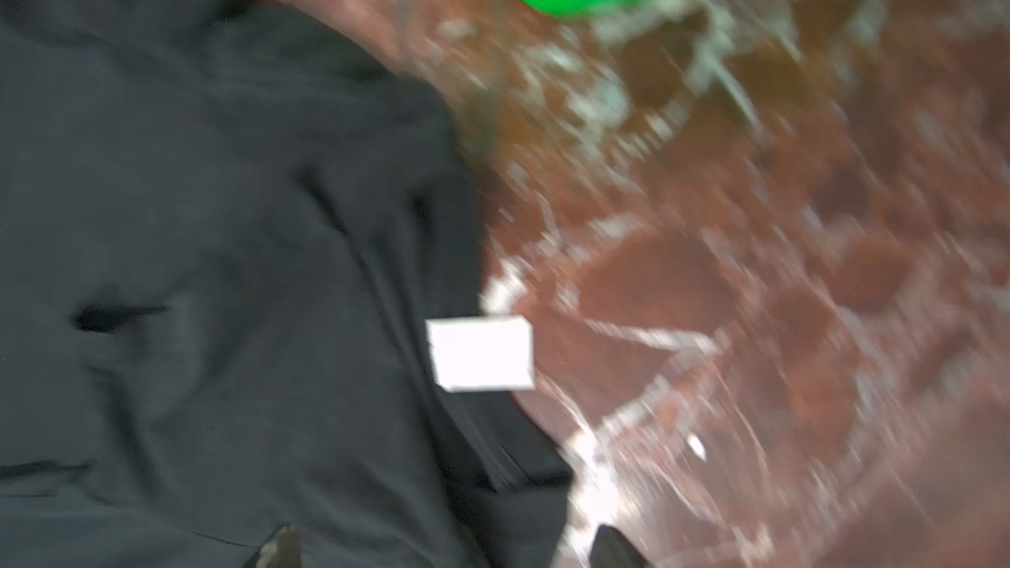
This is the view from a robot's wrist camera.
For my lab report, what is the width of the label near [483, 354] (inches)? I'd say 1.4 inches.
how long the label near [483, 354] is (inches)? It's about 2.0 inches long.
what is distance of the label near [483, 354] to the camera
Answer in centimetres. 21.4 centimetres or so.
